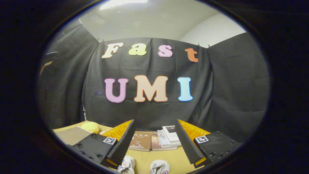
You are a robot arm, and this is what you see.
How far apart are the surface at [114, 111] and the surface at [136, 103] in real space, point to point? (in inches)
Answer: 11.7 in
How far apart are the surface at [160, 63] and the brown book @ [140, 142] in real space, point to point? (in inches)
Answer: 37.4 in
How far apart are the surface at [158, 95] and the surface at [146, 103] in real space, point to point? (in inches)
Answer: 6.5 in
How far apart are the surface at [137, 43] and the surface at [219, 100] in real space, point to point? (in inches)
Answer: 56.6 in
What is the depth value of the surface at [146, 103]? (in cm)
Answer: 85.5 cm
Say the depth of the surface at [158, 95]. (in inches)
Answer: 34.0 in
